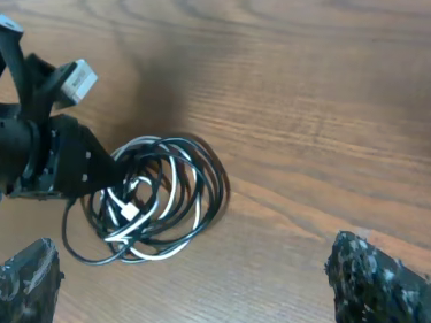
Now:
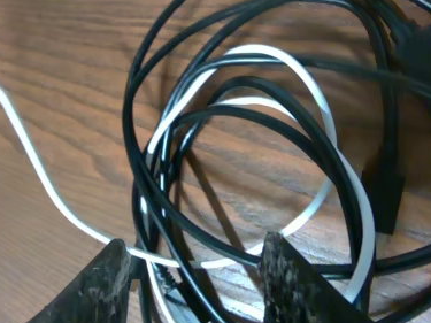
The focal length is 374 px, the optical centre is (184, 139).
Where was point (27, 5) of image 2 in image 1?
[106, 89]
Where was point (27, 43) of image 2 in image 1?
[102, 109]
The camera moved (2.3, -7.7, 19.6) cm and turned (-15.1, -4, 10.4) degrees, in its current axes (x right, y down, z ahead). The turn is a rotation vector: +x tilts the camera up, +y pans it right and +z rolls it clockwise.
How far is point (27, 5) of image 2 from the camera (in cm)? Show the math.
In image 1: (106, 89)
Lens distortion: small
Without the rotation = (106, 89) rotated by (15.1, 4, -10.4) degrees = (111, -2)
Disparity in x = 111 − 27 = 84 px
Pixels from centre = 111 − 184 = -73 px
Depth = (focal length × move right − pixels from centre × move ahead) / disparity = (374 × 2.3 − (-73) × 19.6) / 84 = (860.2 − (-1430.8)) / 84 = 2291 / 84 = 27.3 cm
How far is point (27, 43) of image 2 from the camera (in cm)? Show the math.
In image 1: (102, 109)
Lens distortion: small
Without the rotation = (102, 109) rotated by (15.1, 4, -10.4) degrees = (112, 21)
Disparity in x = 112 − 27 = 85 px
Pixels from centre = 112 − 184 = -72 px
Depth = (focal length × move right − pixels from centre × move ahead) / disparity = (374 × 2.3 − (-72) × 19.6) / 85 = (860.2 − (-1411.2)) / 85 = 2271.4 / 85 = 26.7 cm
